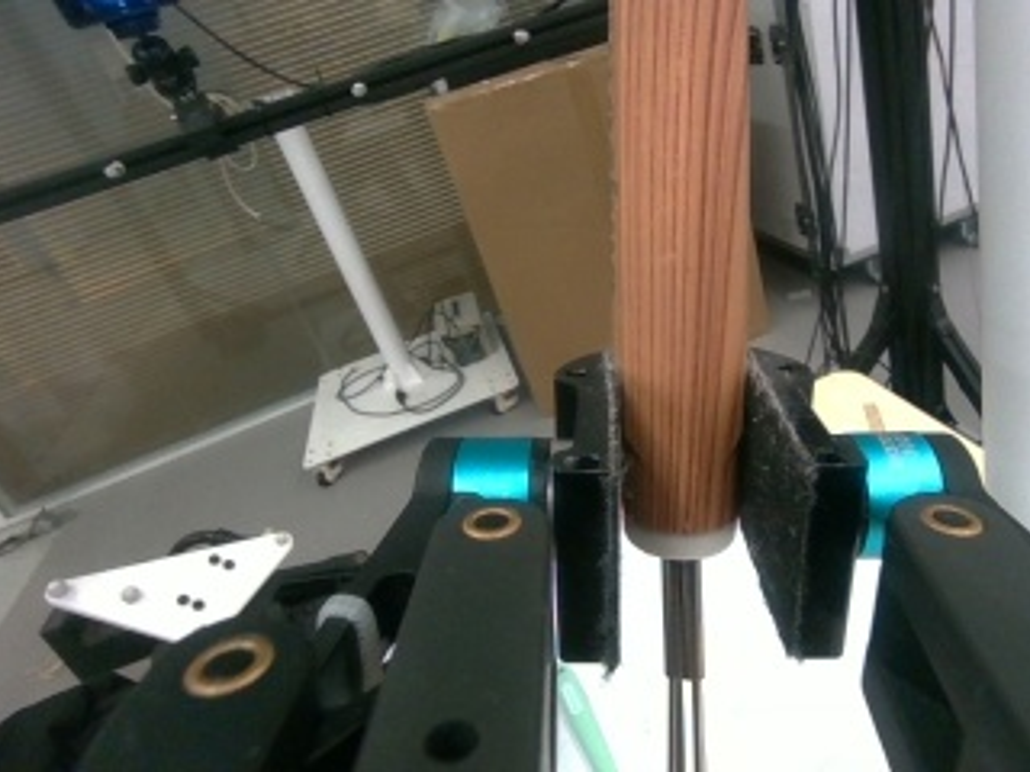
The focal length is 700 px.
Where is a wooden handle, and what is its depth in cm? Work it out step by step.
Location: (677, 40)
Edges: (618, 280), (744, 278)
Apparent size = √((744 - 618)² + (280 - 278)²) = 126 px
True size ≈ 1.6 cm
Depth = focal length · true size / apparent size = 700 · 1.6 / 126 = 8.9 cm
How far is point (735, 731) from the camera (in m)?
0.401
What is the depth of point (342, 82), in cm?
96.1
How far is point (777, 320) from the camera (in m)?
2.112
